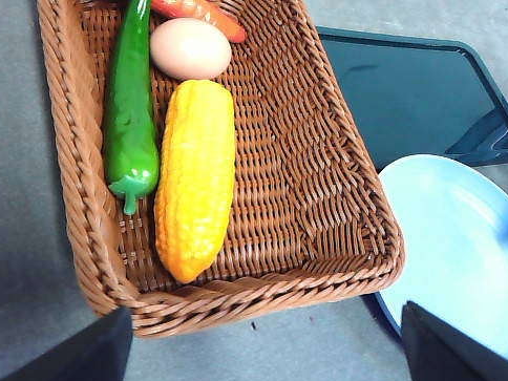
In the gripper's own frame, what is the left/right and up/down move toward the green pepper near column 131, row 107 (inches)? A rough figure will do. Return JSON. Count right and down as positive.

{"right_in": -3, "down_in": -1}

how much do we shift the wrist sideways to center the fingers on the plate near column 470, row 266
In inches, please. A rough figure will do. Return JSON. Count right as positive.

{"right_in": 7}

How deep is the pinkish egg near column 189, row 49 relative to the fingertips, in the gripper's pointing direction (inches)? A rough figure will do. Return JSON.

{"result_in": 10}

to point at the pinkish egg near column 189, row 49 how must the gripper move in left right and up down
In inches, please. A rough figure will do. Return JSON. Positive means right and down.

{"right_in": -2, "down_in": -2}

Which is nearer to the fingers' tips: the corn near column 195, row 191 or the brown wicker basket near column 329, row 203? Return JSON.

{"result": "corn"}

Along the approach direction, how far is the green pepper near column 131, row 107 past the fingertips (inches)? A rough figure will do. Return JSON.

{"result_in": 8}

